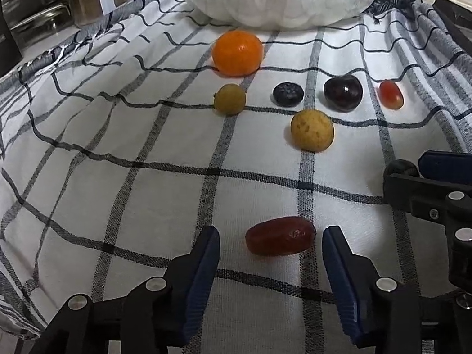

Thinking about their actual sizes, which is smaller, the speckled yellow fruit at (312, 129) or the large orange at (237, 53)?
The speckled yellow fruit
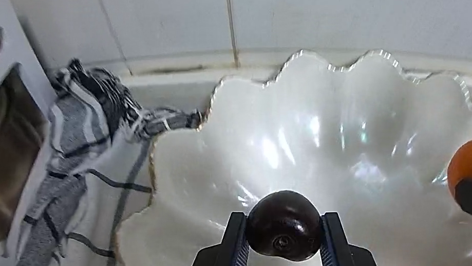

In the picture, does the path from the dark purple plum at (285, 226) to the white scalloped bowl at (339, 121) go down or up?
Up
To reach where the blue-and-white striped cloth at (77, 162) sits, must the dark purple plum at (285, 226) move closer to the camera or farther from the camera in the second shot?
Farther
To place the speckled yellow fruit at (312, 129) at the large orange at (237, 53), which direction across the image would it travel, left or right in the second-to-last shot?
Left
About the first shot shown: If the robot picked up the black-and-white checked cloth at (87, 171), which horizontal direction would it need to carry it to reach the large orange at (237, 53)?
Right
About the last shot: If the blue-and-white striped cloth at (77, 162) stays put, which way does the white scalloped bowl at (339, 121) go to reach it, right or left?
Left
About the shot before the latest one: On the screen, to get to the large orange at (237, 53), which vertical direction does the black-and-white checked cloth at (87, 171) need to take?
Up
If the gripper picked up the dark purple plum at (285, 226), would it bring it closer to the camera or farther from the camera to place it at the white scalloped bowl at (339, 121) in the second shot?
Farther
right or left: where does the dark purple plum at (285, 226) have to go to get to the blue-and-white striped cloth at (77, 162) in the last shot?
Left
